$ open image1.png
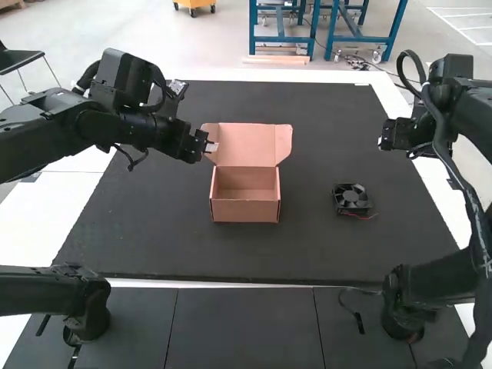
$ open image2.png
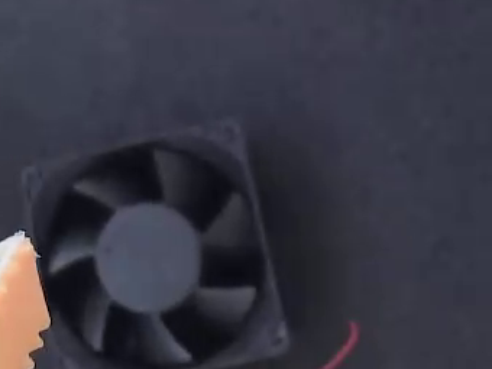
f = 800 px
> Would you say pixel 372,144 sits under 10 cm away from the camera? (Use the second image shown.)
Nope.
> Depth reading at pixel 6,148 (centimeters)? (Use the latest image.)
Approximately 34.4 cm.
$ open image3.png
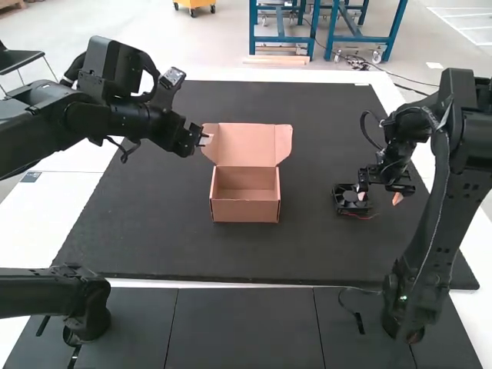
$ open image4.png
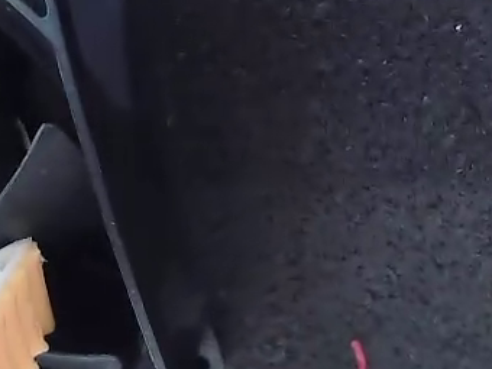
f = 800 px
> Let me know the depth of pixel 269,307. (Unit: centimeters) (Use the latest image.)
13.8 cm.
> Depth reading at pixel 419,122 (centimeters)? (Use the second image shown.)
Roughly 32.5 cm from the viewpoint.
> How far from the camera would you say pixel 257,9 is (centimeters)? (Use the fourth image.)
I'd estimate 11.5 cm.
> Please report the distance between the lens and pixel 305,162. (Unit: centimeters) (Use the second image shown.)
I'd estimate 32.8 cm.
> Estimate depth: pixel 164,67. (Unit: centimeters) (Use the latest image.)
Maybe 12.0 cm.
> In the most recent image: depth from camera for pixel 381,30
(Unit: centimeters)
That's 11.5 cm.
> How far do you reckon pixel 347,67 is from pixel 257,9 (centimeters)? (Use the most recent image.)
It's about 1.6 cm.
